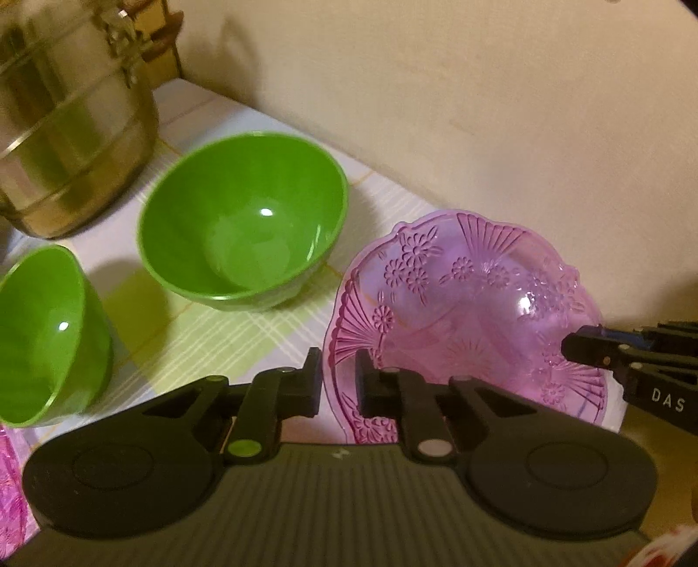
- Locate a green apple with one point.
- The camera can't see the green apple from here.
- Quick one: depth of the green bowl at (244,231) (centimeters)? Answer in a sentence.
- I'd say 27.0 cm.
